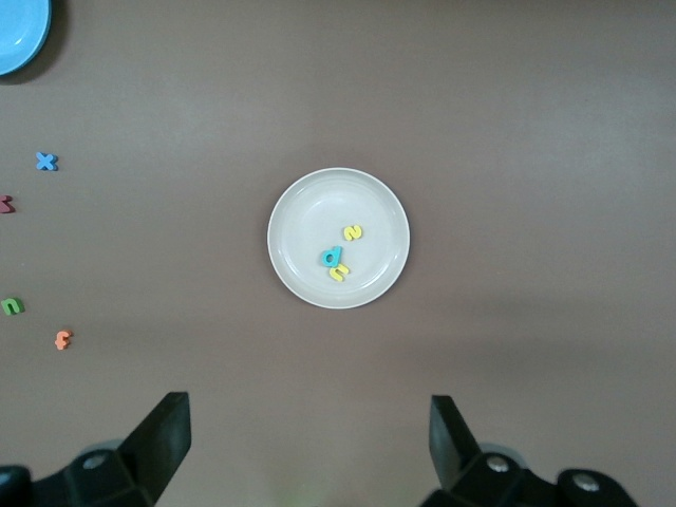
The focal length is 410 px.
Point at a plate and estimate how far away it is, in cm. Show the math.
Pixel: (332, 200)
Opposite edges: (267, 238), (409, 238)
Apparent span = 409 − 267 = 142 px
Real span ≈ 19.8 cm
Distance from the camera = focal length × real span ÷ apparent span = 410 × 19.8 ÷ 142 = 57.2 cm
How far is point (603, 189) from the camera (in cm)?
57.2
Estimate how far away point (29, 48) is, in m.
0.55
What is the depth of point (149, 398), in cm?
64.3
